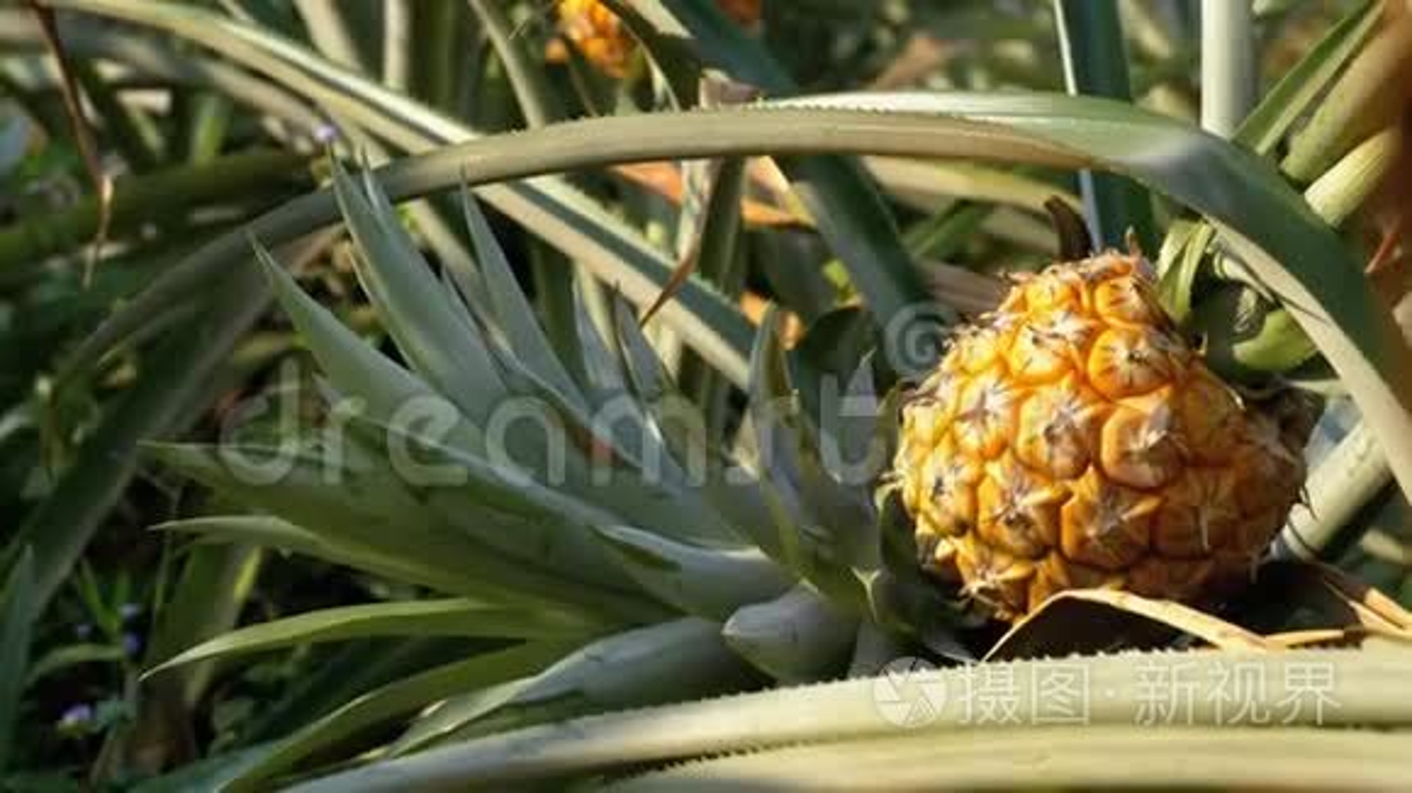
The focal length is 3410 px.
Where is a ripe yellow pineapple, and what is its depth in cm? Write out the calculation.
Pixel: (1091, 448)
Edges: (906, 419), (1301, 482)
Apparent size = sqrt((1301 - 906)**2 + (482 - 419)**2) = 400 px
Real size ~ 12.0 cm
Depth = focal length * real size / apparent size = 3410 * 12.0 / 400 = 102.3 cm
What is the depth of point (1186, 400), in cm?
101.3
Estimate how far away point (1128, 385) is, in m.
1.015
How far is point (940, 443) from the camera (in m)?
1.049
